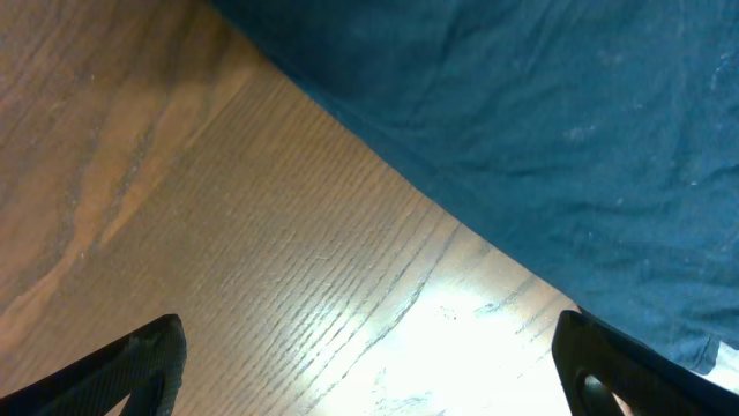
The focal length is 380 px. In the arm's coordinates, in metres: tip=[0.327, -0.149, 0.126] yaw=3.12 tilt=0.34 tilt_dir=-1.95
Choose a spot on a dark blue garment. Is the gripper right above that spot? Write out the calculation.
Dark blue garment: at (545, 108)
Going straight down, the gripper lands at: (339, 240)
Error right in the image ≈ 0.114 m
Error up in the image ≈ 0.078 m
Image right, in the arm's axes = (cos(yaw), sin(yaw)) = (cos(3.12), sin(3.12)) = (-1.000, 0.022)
Image up, in the arm's axes = (-sin(yaw), cos(yaw)) = (-0.022, -1.000)
Move = error right × image right + error up × image up = 0.114 × (-1.000, 0.022) + 0.078 × (-0.022, -1.000) = (-0.116, -0.075) m
Target = tip + move = (0.327, -0.149) + (-0.116, -0.075) = (0.211, -0.224) m
Length of the move = √((-0.116)² + (-0.075)²) = 0.138 m
Lined up (within 0.02 m)? 0.138 ≥ 0.02, so no
